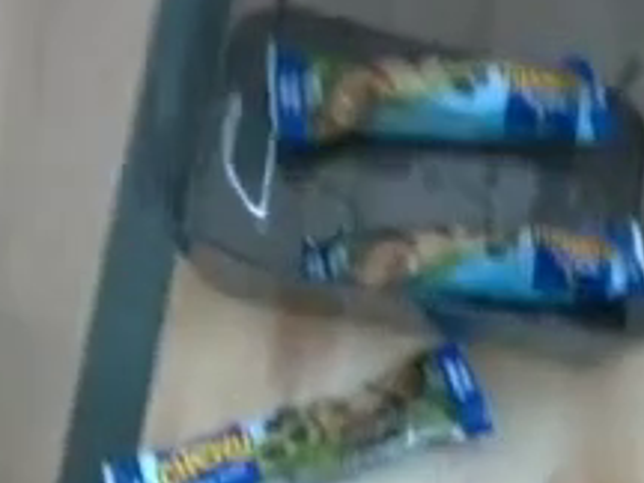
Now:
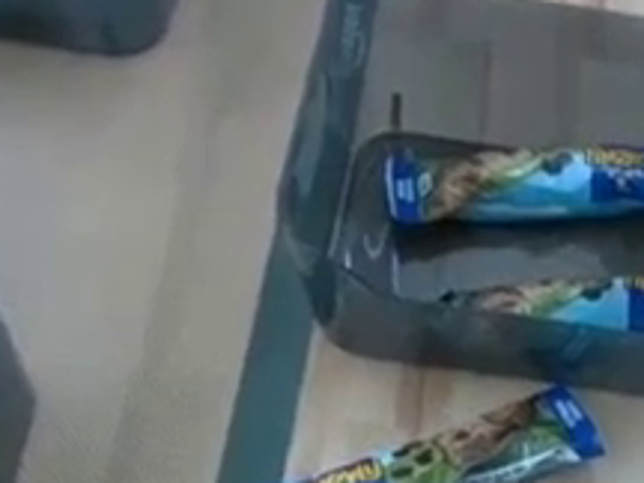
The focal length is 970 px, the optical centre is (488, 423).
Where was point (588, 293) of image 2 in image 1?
[491, 249]
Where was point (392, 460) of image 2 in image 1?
[263, 435]
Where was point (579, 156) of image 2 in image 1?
[496, 74]
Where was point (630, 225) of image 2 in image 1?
[544, 152]
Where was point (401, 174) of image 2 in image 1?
[285, 70]
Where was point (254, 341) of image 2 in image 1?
[107, 270]
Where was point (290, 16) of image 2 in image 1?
out of view
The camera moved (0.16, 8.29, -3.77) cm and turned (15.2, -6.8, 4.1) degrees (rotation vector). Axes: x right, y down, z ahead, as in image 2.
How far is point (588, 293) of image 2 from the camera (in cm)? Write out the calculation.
Same point in image 1: (491, 249)
Lens distortion: small
Without the rotation = (491, 249) rotated by (-15.2, 6.8, -4.1) degrees = (603, 504)
Disparity in y = 504 - 293 = 211 px
Pixels from centre = 504 - 423 = 81 px
Depth = (focal length × move down - pixels from centre × move ahead) / disparity = (970 × 8.29 - 81 × (-3.77)) / 211 = (8041.3 - (-305.37)) / 211 = 8346.67 / 211 = 39.6 cm
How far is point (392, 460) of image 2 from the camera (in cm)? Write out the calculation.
Same point in image 1: (263, 435)
Lens distortion: small
Without the rotation = (263, 435) rotated by (-15.2, 6.8, -4.1) degrees = (386, 709)
Disparity in y = 709 - 460 = 249 px
Pixels from centre = 709 - 423 = 286 px
Depth = (focal length × move down - pixels from centre × move ahead) / disparity = (970 × 8.29 - 286 × (-3.77)) / 249 = (8041.3 - (-1078.22)) / 249 = 9119.52 / 249 = 36.6 cm
